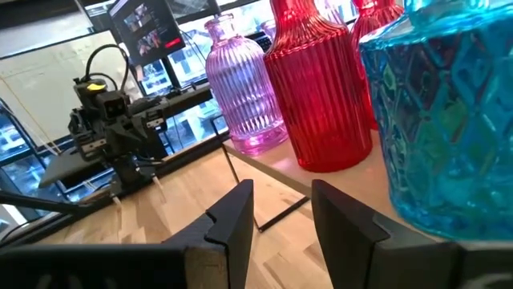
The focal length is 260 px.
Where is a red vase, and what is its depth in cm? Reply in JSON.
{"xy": [316, 88], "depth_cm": 15.9}
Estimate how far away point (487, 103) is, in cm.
7.5
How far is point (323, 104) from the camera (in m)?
0.162
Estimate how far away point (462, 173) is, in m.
0.088
